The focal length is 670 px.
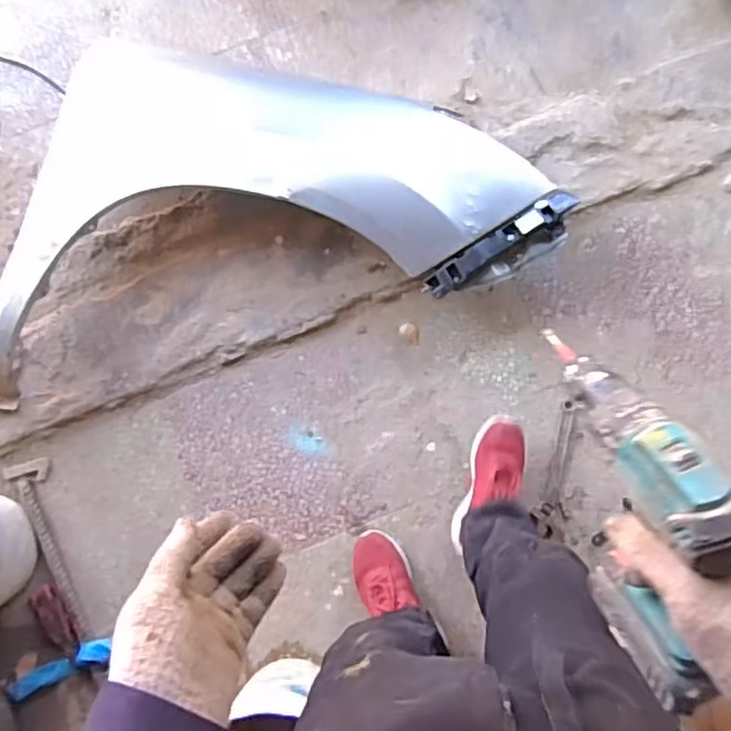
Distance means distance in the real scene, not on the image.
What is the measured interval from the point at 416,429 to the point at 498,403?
0.594 ft

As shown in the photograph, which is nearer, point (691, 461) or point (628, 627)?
point (691, 461)

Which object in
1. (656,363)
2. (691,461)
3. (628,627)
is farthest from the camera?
(656,363)

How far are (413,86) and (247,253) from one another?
1.720ft

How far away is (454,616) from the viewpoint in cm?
137.3

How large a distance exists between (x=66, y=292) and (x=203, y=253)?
12.28 inches

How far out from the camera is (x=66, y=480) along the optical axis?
1.46 meters

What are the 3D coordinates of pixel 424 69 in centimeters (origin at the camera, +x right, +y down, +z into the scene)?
(13.2, -66.5, 144.4)

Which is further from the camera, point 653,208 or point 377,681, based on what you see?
point 653,208

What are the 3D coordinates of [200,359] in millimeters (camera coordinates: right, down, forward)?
(-357, -20, 1452)

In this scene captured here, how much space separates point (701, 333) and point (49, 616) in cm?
148.7

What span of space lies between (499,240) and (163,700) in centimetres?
101.8

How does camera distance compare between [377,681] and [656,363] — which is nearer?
[377,681]

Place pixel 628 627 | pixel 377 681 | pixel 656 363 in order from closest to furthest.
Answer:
1. pixel 628 627
2. pixel 377 681
3. pixel 656 363

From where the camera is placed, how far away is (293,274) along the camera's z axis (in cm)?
144.9

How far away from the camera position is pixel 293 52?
1.47 m

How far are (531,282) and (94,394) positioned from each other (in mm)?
957

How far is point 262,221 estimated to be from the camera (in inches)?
57.10

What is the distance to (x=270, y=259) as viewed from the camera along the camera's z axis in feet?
4.75

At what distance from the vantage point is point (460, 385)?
1.43 meters

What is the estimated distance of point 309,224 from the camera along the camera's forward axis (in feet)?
4.73

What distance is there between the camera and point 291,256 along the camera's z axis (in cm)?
144.9

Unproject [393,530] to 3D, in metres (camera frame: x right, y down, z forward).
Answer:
(0.057, 0.331, 1.414)
